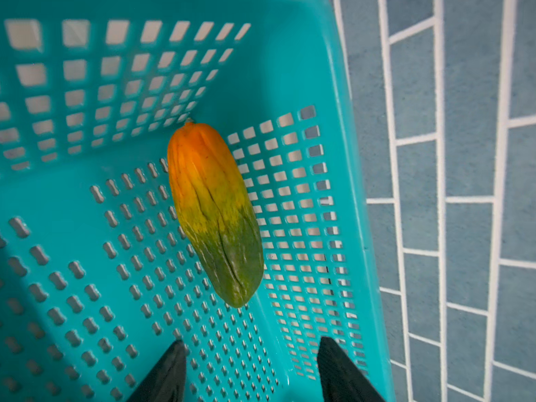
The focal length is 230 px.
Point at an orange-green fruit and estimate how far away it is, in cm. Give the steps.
Position in the image: (216, 215)
Edges: (185, 125), (246, 303)
Span in pixels = √((246 − 185)² + (303 − 125)²) = 188 px
True span ≈ 12.4 cm
Depth = focal length × true span ÷ span in pixels = 230 × 12.4 ÷ 188 = 15.2 cm
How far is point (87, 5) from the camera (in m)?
0.060
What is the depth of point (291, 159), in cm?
15.2
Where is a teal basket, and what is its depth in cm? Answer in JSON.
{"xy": [287, 62], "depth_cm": 12.4}
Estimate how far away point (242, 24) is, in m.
0.097
